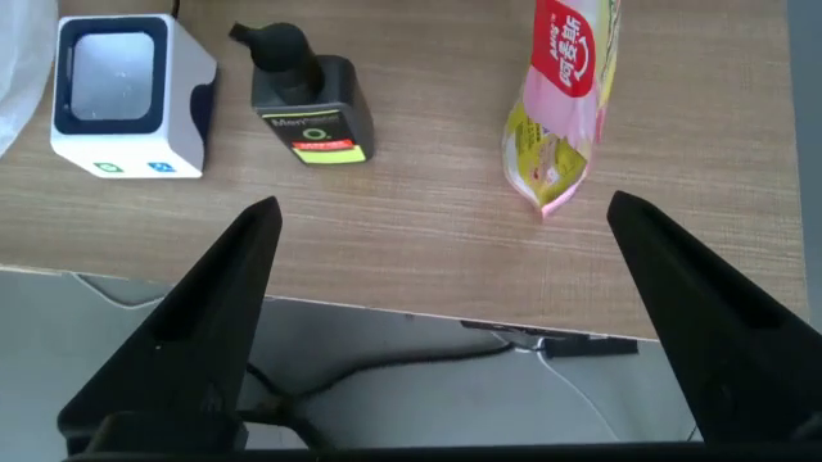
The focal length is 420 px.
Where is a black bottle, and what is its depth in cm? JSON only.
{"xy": [306, 94], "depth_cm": 25.3}
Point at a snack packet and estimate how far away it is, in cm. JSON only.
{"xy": [558, 113], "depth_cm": 25.9}
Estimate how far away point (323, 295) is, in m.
0.341
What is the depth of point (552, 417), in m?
1.026
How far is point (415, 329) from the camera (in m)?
1.077
